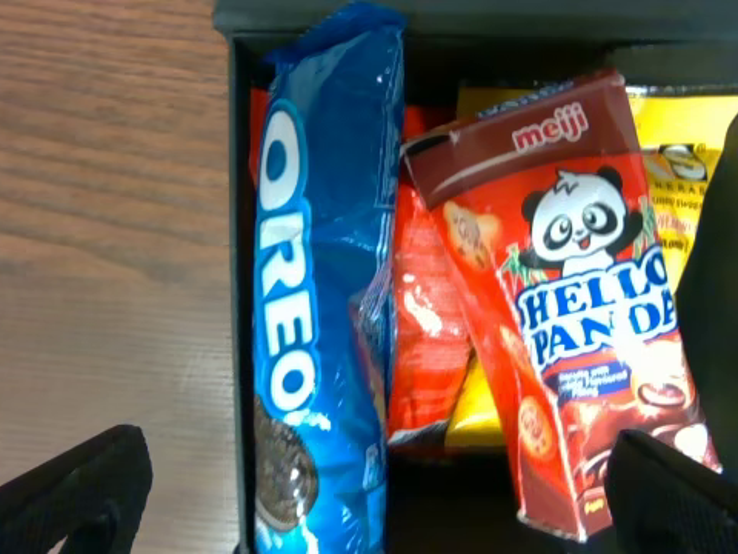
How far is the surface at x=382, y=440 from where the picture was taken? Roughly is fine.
16 centimetres
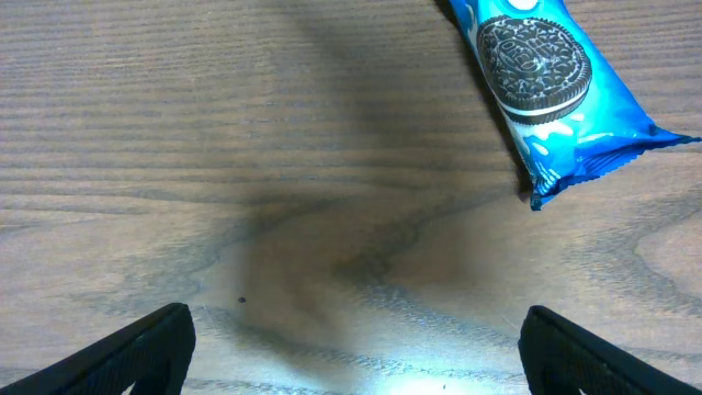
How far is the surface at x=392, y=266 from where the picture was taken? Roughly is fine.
16 centimetres
